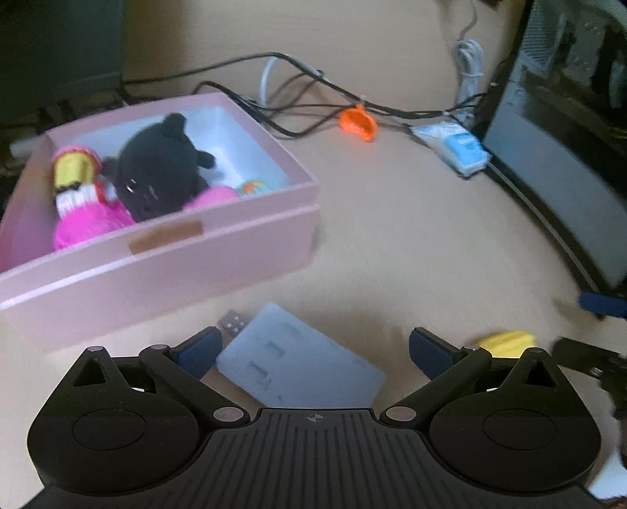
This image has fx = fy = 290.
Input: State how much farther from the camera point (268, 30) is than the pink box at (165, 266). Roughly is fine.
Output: 17 centimetres
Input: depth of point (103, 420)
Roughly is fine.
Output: 5 centimetres
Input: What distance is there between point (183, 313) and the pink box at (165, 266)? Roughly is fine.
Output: 4 centimetres
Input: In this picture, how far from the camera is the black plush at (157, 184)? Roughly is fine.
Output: 17 centimetres
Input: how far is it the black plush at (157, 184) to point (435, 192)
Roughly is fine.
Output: 29 centimetres
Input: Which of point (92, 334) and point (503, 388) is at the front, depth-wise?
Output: point (503, 388)
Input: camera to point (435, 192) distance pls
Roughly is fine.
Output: 33 centimetres
